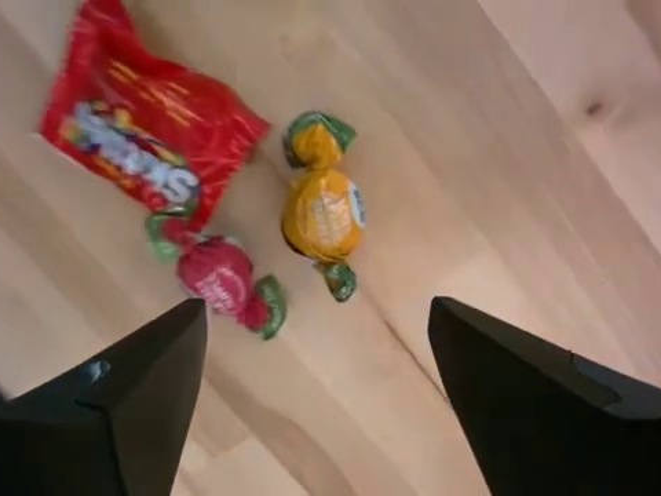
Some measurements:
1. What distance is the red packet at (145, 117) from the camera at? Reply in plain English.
Approximately 155 mm.
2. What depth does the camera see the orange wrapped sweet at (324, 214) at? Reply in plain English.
Its depth is about 149 mm.
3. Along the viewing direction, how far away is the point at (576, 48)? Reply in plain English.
That's 152 mm.
